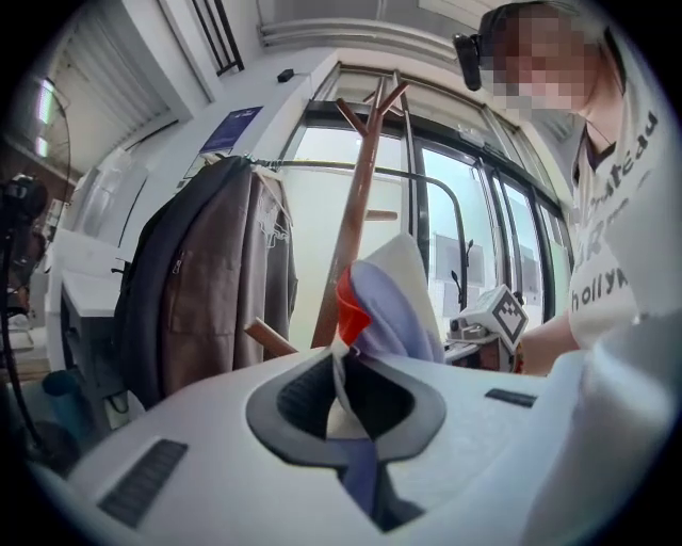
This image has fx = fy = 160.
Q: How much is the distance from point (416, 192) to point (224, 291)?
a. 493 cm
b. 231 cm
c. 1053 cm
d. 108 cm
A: d
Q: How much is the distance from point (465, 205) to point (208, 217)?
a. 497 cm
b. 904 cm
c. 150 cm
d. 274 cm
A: c
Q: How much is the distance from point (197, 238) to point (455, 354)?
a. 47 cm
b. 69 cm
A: a
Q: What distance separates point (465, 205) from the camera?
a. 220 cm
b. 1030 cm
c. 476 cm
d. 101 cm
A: d
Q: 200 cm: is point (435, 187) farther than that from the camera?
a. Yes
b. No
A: b
